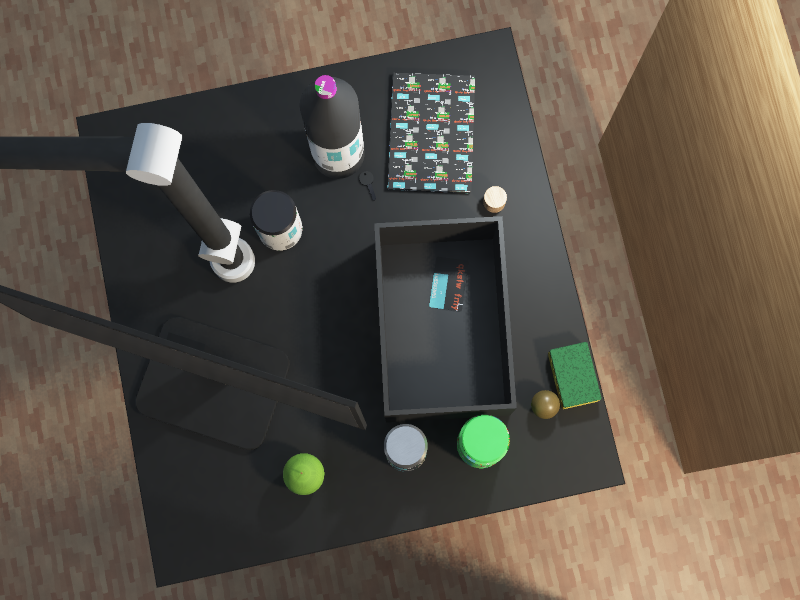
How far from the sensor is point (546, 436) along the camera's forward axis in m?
1.870

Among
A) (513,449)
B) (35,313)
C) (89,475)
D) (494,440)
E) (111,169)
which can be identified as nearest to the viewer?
(111,169)

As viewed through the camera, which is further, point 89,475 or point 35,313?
point 89,475

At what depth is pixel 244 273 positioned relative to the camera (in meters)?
1.893

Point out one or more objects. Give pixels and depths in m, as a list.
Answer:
- cylinder [494, 199]: 1.915 m
- bottle [333, 126]: 1.718 m

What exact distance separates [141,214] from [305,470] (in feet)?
1.696

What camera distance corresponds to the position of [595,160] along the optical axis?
2.843m

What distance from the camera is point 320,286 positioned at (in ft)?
6.301

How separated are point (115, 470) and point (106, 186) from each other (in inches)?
38.18

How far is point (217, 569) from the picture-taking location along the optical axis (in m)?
1.835

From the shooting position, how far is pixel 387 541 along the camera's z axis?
267.3 cm

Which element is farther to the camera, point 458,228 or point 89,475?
point 89,475

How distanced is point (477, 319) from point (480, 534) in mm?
923

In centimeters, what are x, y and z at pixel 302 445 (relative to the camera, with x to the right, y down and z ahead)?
(-15.7, 23.4, 187.1)

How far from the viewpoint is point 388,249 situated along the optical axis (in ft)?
6.327

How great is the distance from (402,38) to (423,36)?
0.173ft

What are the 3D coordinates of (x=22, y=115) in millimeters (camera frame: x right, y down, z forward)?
(-932, -456, 2877)

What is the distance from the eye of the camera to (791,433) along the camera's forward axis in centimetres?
191.7
